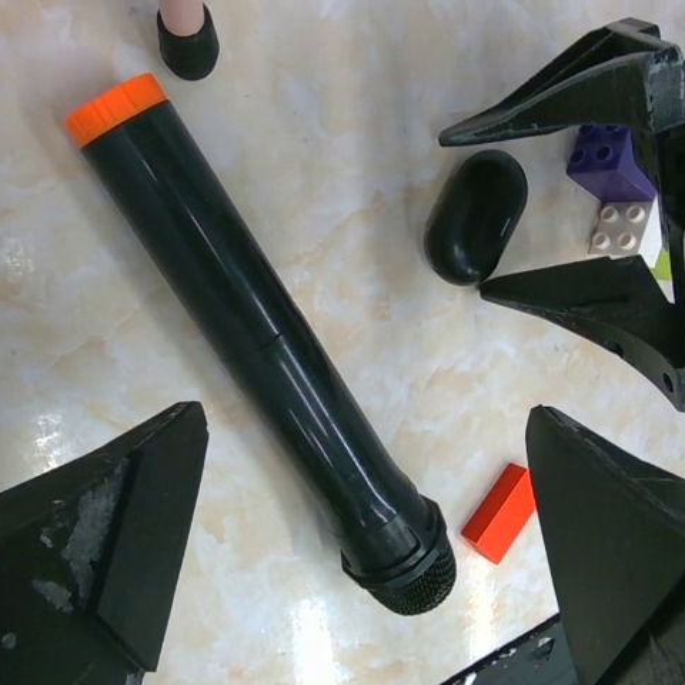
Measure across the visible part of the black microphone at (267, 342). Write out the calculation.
Physical size ~ 23.5 cm
Opposite edges: (111, 92), (434, 607)
Apparent size = sqrt((434 - 111)**2 + (607 - 92)**2) = 608 px
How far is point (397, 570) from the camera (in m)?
0.256
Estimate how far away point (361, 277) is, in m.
0.277
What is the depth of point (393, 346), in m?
0.292
